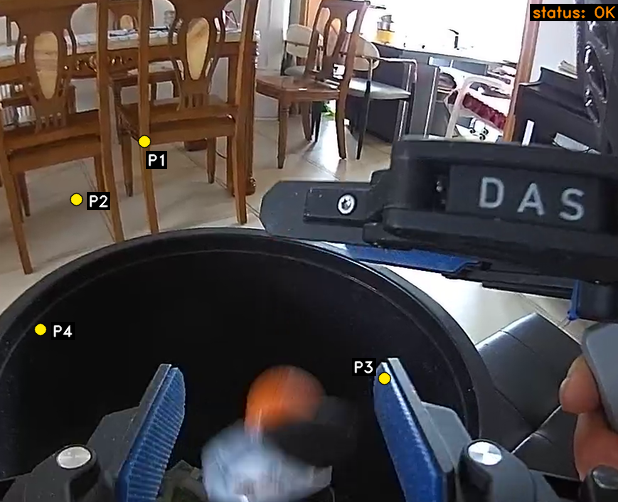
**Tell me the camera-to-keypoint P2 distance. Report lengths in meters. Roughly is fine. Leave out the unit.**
1.91

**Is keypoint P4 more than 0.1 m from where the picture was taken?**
Yes

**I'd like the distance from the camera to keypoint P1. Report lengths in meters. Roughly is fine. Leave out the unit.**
1.50

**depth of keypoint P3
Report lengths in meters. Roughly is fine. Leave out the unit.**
0.12

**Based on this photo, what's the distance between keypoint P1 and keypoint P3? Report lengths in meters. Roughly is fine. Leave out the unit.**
1.58

